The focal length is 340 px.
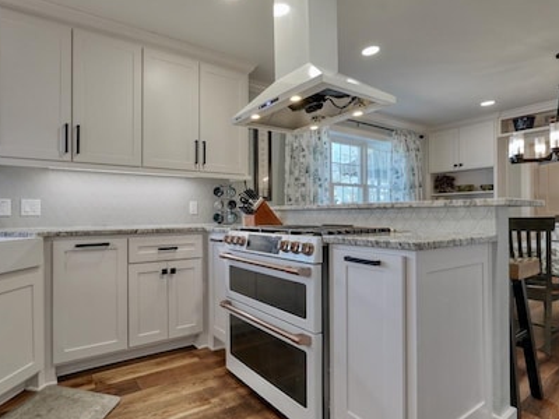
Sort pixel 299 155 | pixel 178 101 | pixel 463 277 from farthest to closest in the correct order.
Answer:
pixel 299 155 → pixel 178 101 → pixel 463 277

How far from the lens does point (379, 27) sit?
9.36 ft

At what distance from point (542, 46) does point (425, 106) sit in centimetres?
162

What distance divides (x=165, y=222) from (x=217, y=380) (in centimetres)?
145

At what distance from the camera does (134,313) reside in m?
2.09

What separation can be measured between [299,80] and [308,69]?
0.08 metres

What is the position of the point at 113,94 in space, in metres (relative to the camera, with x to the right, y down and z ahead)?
(-1.25, -0.87, 2.33)

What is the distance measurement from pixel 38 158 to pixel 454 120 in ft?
19.0

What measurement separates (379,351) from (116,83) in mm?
2390

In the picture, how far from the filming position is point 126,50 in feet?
7.87

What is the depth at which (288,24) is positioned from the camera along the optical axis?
2.04m

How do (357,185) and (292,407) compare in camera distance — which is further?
(357,185)

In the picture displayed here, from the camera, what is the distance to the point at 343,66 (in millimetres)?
3538

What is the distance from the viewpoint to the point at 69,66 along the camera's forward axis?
2.12m

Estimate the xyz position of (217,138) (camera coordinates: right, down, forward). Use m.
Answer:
(-0.58, -0.63, 2.94)

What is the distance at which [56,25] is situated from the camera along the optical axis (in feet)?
6.81

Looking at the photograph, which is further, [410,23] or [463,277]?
[410,23]

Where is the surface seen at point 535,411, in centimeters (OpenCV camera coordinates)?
(126, 103, 199)

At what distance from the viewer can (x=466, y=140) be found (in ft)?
19.0

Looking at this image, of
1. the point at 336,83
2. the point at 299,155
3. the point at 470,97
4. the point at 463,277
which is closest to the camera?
the point at 463,277

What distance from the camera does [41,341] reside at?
1.67 metres

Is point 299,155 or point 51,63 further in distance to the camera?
point 299,155

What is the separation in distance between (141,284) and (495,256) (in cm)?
192
